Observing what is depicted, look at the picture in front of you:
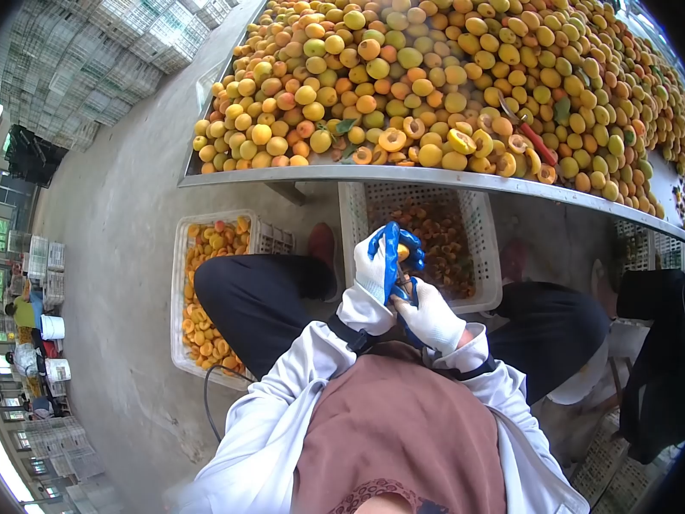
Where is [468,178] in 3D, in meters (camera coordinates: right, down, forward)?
(0.207, -0.127, 0.382)

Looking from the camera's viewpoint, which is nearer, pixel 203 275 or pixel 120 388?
pixel 203 275

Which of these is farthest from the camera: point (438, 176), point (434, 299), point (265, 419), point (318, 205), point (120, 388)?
point (120, 388)

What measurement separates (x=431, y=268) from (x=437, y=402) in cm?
49.1

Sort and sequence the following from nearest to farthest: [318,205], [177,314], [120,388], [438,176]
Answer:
[438,176] → [177,314] → [318,205] → [120,388]

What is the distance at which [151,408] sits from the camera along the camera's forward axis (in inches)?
41.09

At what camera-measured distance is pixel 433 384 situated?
0.982 ft

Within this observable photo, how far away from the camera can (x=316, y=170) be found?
0.457 m

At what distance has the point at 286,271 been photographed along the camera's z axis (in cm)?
56.4

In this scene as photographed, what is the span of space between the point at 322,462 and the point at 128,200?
1.922 m

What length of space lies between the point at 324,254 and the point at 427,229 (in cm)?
33.8

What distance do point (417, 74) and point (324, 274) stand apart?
1.750ft

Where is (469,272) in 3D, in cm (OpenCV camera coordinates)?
(37.3, 4.5, 70.8)

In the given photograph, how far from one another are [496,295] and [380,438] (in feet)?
1.400

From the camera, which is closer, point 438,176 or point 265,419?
point 265,419

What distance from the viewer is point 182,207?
1102 mm

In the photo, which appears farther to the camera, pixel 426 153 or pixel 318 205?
pixel 318 205

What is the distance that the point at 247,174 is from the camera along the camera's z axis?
1.634ft

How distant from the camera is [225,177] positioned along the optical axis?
517 mm

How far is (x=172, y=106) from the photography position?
50.75 inches

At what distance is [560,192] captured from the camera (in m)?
0.330

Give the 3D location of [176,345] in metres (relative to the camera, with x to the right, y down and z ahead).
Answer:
(-0.568, 0.306, 0.733)

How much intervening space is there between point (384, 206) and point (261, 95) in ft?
1.740
